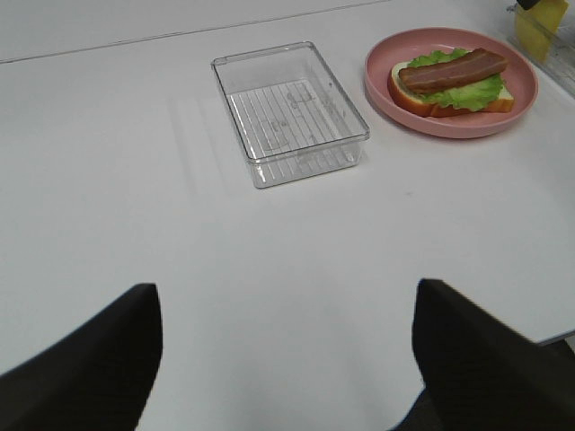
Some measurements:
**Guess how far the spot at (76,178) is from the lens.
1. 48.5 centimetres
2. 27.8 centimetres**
1

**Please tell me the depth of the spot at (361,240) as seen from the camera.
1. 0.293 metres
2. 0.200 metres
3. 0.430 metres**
3

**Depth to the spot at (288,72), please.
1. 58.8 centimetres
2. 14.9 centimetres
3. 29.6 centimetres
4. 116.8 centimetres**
1

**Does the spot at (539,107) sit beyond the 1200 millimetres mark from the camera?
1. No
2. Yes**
1

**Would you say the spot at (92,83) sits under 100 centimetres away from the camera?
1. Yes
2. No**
1

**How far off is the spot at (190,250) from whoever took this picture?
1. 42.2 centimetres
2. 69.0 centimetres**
1

